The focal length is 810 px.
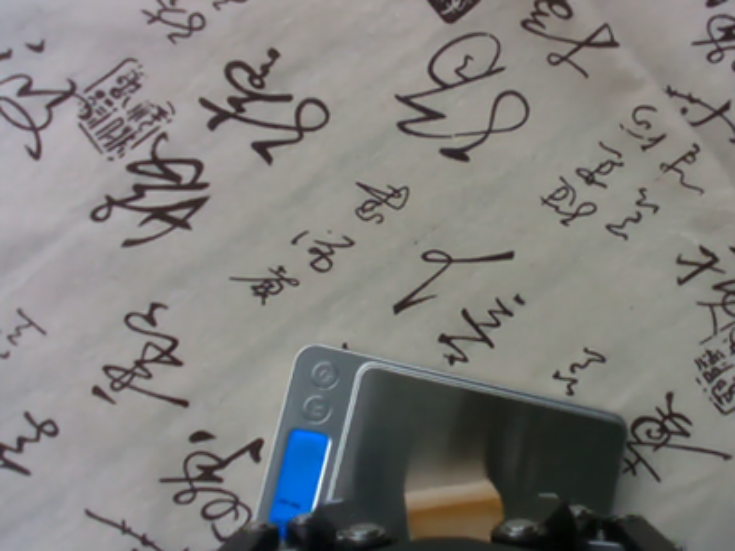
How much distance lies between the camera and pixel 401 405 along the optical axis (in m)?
0.29

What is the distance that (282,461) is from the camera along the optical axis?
0.978 feet

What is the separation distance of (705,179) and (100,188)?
22.2 centimetres

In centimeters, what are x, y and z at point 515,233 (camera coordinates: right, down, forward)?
(5.7, -1.6, 31.0)

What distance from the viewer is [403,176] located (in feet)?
1.02

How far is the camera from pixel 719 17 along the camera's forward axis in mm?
314

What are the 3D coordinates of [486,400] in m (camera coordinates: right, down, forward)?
(0.043, 0.045, 0.293)

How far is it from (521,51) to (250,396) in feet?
0.55

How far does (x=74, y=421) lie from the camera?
30.8 cm

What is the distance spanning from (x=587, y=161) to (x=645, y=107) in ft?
0.10

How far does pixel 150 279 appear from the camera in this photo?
12.25 inches

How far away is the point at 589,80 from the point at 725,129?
0.06 metres

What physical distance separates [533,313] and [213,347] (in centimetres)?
12.0

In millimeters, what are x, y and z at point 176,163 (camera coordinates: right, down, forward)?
(-71, -42, 314)

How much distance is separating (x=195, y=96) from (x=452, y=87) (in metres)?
0.10

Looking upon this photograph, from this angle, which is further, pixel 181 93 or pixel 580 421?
pixel 181 93

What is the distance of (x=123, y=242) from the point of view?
312mm

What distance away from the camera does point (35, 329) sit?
0.31m

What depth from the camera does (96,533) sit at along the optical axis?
305mm
